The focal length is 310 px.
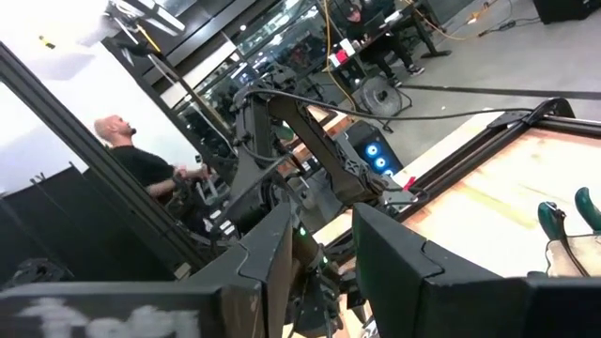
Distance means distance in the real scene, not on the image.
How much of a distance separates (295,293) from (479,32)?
4.64 metres

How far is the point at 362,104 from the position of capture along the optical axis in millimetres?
3535

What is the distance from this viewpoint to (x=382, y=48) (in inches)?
168.84

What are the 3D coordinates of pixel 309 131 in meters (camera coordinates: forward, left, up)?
(0.578, -0.020, 0.068)

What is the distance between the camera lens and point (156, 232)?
0.60 metres

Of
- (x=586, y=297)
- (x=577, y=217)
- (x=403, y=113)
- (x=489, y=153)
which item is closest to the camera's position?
(x=586, y=297)

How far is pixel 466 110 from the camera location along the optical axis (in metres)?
2.66

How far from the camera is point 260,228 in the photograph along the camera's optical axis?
0.276ft

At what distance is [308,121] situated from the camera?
0.57m

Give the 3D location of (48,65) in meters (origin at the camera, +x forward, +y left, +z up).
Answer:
(2.120, 1.754, 0.718)

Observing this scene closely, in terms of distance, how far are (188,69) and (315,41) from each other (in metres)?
1.94

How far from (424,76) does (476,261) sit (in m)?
3.98

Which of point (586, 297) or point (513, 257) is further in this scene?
point (513, 257)

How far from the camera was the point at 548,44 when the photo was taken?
2.63 meters

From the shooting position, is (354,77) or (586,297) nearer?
(586,297)

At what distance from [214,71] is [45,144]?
7.769 ft

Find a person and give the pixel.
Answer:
(142, 163)

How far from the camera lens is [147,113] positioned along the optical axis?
260.5cm
